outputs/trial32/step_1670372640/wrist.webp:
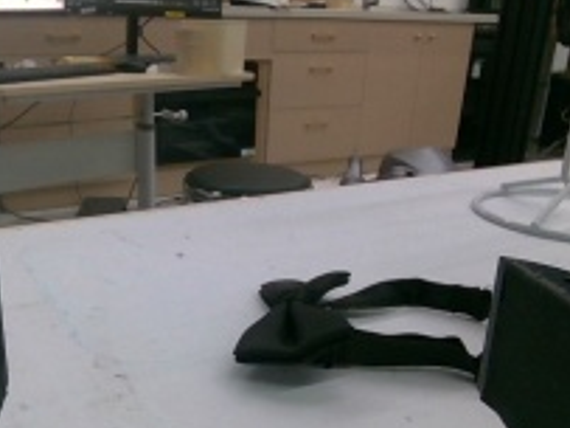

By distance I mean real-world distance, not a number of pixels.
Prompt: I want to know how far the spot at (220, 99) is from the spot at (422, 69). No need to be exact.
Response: approximately 1.2 metres

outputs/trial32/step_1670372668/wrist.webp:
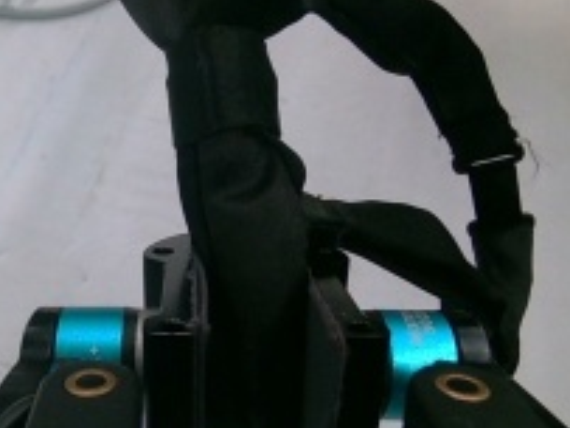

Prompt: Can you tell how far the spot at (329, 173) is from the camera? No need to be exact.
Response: approximately 0.3 metres

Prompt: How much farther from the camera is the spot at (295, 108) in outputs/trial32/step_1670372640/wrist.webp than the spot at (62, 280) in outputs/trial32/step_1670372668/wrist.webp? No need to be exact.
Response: 2.9 metres

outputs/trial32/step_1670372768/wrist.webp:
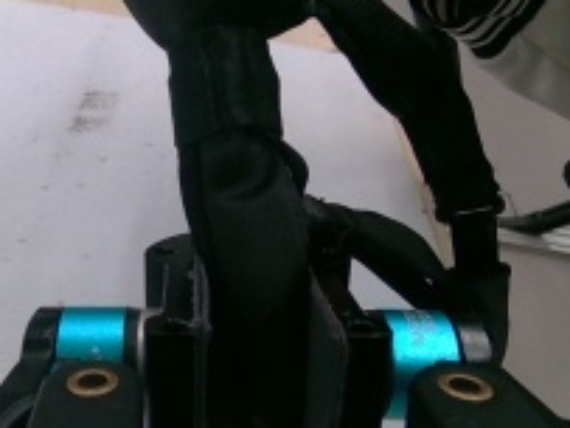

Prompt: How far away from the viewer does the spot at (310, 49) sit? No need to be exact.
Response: approximately 0.5 metres

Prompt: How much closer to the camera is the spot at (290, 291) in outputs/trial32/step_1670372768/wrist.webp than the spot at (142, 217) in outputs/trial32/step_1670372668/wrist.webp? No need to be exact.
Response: 0.2 metres

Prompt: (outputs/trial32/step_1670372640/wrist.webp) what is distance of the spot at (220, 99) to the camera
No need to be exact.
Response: approximately 3.0 metres

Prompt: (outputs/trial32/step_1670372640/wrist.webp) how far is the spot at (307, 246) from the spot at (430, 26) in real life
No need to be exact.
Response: approximately 3.2 metres

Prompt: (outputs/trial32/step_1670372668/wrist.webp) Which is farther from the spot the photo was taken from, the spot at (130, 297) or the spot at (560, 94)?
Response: the spot at (560, 94)

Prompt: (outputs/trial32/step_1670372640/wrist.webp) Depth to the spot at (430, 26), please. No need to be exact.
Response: approximately 3.4 metres

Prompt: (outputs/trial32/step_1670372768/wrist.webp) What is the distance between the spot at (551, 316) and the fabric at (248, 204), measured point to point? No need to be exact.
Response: approximately 1.5 metres

